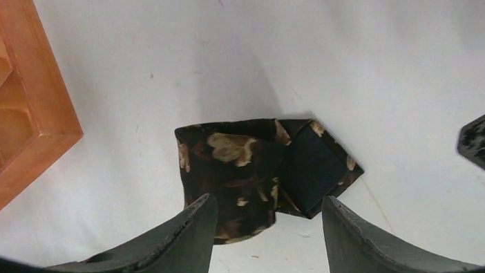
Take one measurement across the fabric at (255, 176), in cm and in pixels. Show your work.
Actual size ≈ 12.5 cm
Edge pixels: (184, 188), (354, 160)
Size in pixels = sqrt((354 - 184)^2 + (188 - 160)^2) = 172 px
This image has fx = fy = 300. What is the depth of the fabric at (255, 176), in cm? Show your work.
Depth = focal length * actual size / size in pixels = 300 * 12.5 / 172 = 21.8 cm
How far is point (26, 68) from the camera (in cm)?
34.0
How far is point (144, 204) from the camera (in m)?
0.328
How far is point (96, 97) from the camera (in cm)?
35.1
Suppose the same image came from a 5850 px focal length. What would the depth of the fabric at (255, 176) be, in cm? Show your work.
Depth = focal length * actual size / size in pixels = 5850 * 12.5 / 172 = 425.1 cm
